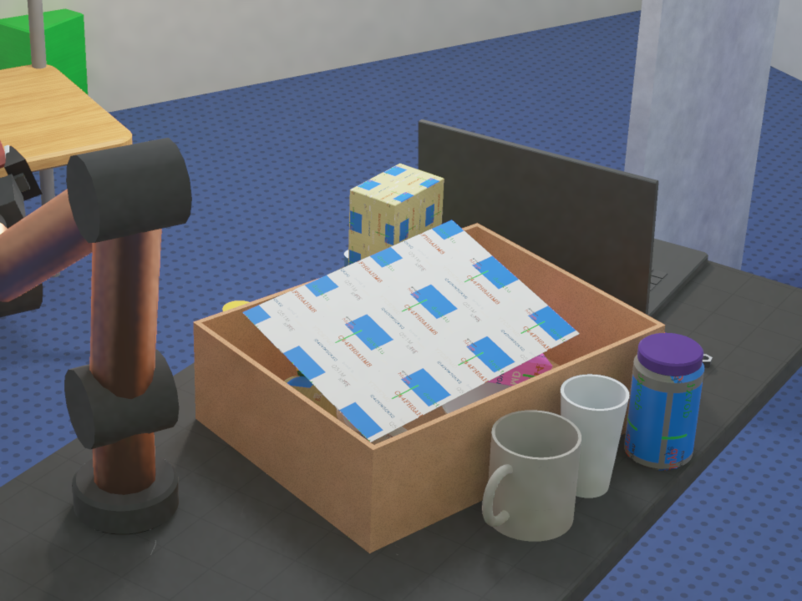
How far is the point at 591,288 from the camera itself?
1946mm

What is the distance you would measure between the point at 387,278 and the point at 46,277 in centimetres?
39.9

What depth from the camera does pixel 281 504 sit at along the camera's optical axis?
1.77 metres

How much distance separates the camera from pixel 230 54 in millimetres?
4538

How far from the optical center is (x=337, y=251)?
3797 millimetres

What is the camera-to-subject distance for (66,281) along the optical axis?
11.928ft

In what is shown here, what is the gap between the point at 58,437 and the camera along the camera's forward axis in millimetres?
3129

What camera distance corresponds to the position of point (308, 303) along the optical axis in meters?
1.86

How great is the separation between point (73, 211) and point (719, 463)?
1.82 metres

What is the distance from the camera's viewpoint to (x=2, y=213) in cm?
184.5

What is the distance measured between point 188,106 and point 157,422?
2.86m

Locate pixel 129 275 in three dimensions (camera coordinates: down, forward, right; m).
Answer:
(-0.022, 1.575, -0.242)

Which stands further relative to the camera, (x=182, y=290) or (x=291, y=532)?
(x=182, y=290)

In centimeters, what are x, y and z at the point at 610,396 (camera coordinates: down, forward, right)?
(9.7, 179.8, 21.3)

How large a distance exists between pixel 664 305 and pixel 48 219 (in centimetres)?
85.5

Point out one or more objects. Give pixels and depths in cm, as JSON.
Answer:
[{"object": "mug", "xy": [530, 482], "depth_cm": 170.2}, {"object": "laptop", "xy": [560, 213], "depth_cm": 209.4}]

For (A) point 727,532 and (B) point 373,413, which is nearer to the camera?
(B) point 373,413

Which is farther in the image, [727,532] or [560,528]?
[727,532]
